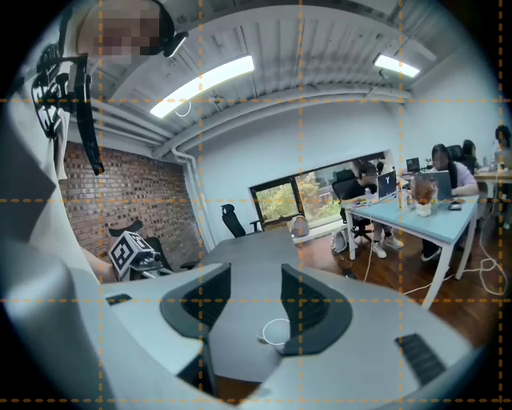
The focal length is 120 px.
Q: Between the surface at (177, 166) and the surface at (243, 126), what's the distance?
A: 1.69 m
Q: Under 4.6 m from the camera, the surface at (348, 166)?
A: Yep
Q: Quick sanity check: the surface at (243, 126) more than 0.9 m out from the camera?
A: Yep
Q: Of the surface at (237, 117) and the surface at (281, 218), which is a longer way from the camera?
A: The surface at (281, 218)
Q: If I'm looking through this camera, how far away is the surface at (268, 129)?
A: 2.17 m
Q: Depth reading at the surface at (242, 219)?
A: 2.45 m
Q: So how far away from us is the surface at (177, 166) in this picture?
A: 2.35 m
